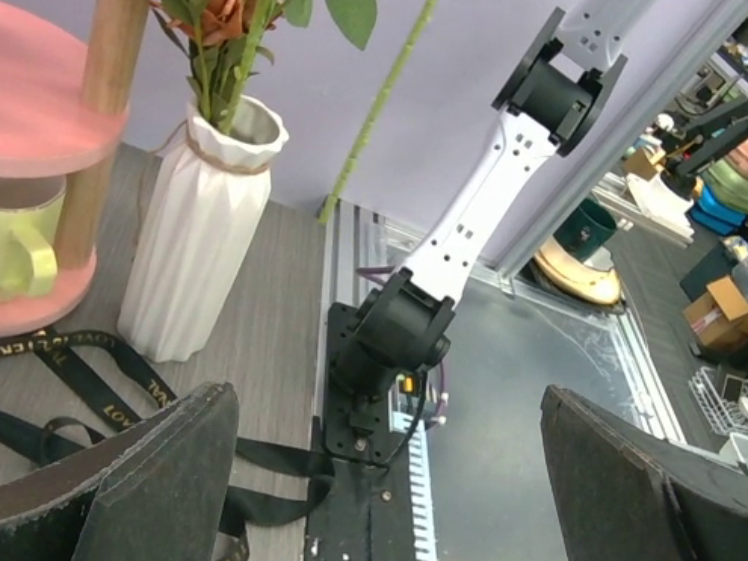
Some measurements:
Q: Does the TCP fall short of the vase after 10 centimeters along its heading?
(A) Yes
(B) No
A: A
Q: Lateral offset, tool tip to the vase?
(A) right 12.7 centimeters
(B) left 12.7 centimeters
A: B
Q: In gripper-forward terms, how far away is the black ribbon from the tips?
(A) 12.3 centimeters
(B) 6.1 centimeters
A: A
